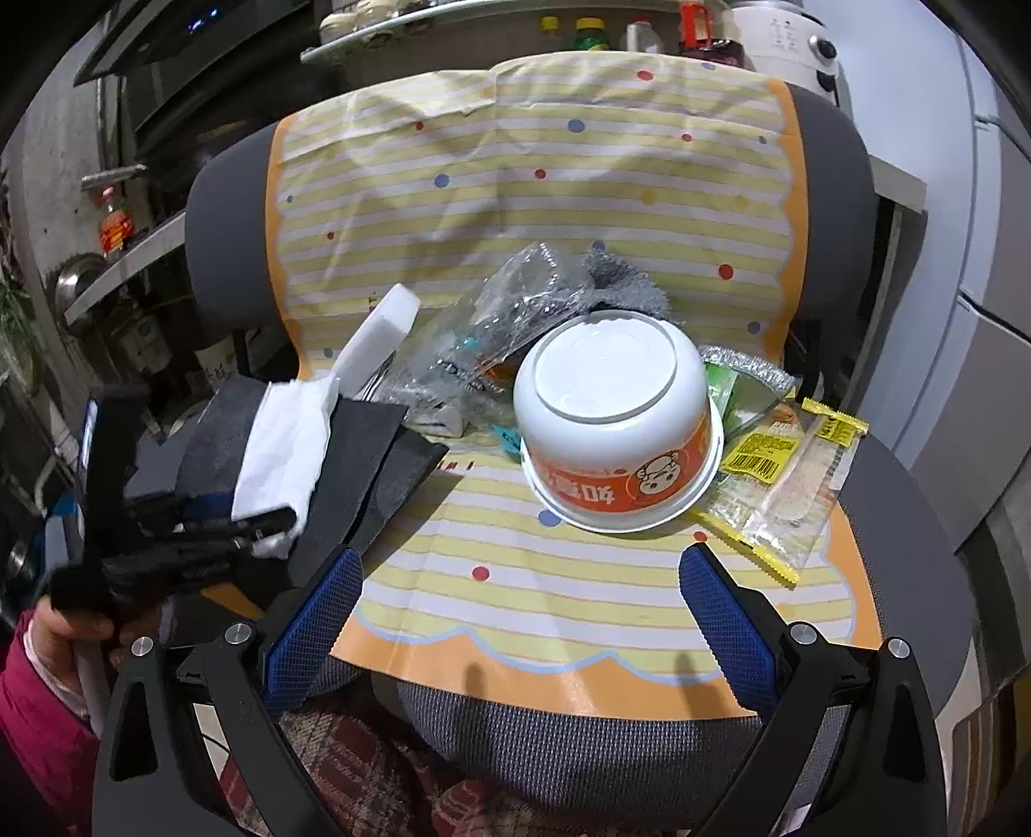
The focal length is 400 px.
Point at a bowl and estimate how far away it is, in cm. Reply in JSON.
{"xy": [620, 428], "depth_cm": 19.3}
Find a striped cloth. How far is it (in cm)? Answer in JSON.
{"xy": [671, 164], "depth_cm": 27.0}
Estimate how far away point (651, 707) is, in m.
0.15
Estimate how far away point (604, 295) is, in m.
0.23
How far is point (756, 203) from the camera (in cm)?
26.9
